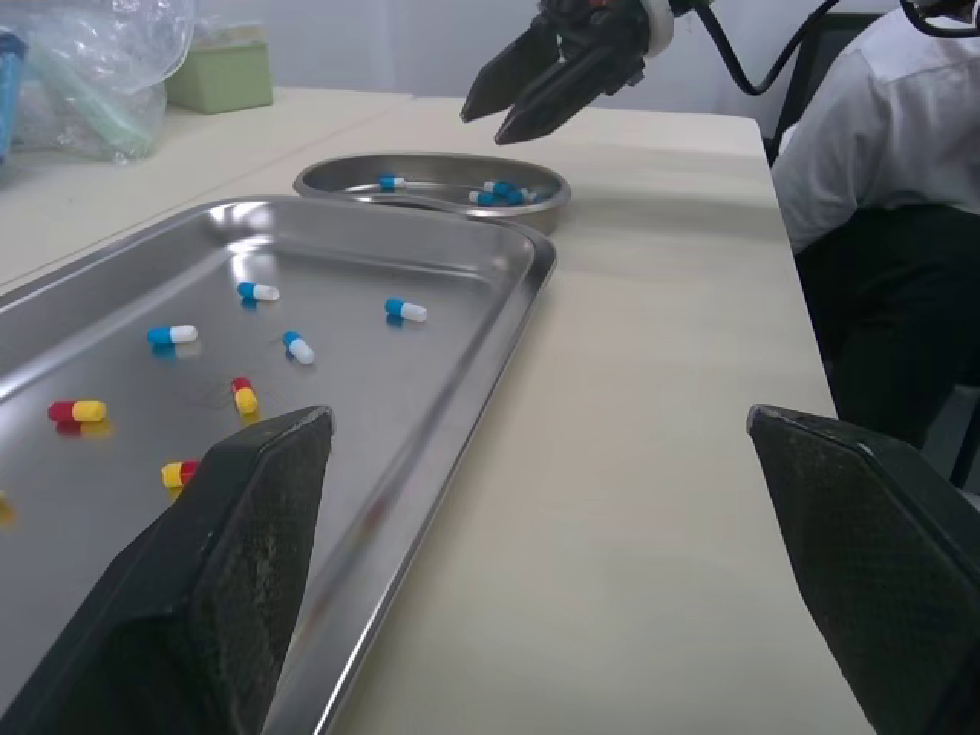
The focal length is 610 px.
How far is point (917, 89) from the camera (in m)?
0.745
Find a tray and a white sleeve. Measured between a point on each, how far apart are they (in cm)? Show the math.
Tray: pixel (444, 179), depth ≈ 43.7 cm
White sleeve: pixel (824, 172), depth ≈ 84.0 cm
Gap across the image ≈ 51.5 cm
Depth gap = 84.0 − 43.7 = 40.3 cm
Distance = √(gap across the image² + depth gap²) = √(51.5² + 40.3²) = 65.4 cm
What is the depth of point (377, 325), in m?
0.277
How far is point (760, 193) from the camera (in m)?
0.443
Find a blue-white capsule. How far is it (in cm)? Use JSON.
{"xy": [161, 336], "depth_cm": 26.0}
